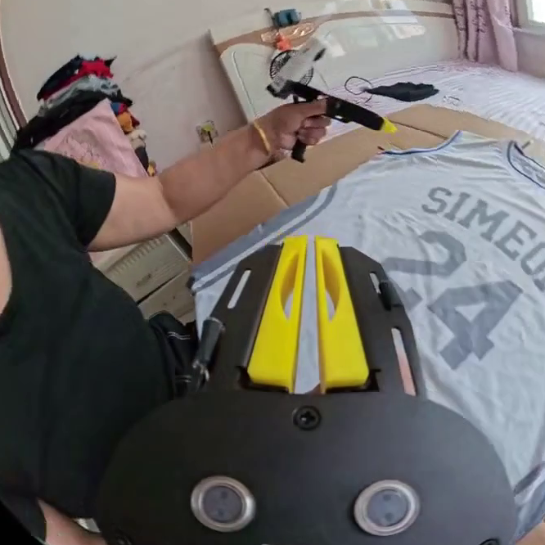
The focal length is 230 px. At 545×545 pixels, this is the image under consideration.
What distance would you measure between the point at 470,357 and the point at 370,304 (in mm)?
219

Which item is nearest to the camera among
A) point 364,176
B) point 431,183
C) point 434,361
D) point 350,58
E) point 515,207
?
point 434,361

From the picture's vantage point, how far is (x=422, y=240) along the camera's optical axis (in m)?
0.290

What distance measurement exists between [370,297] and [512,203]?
1.390ft

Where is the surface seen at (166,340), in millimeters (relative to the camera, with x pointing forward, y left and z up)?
(367, 181, -117)

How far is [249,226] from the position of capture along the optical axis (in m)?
0.496

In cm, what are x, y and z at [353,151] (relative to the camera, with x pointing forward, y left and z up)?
(53.1, -21.3, 32.1)

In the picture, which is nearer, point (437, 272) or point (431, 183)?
point (437, 272)

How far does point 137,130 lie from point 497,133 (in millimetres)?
1426

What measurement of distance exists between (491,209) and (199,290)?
1.796 ft

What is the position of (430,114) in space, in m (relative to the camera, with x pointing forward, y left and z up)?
(0.531, -0.522, 0.523)

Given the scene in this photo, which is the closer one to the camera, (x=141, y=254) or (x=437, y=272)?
(x=437, y=272)

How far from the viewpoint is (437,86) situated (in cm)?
70.8

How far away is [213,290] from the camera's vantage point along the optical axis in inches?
16.57

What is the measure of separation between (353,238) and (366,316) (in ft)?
0.980

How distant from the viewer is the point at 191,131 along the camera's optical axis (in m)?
1.093

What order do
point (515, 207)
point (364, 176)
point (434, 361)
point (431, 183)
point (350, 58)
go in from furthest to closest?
point (350, 58) > point (364, 176) > point (431, 183) > point (515, 207) > point (434, 361)

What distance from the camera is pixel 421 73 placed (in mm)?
860

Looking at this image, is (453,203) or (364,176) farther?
(364,176)

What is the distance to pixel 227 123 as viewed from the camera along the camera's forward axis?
1.107 metres

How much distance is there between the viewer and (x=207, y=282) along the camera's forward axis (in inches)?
17.38

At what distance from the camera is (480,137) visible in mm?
354

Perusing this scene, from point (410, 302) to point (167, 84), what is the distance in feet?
4.643
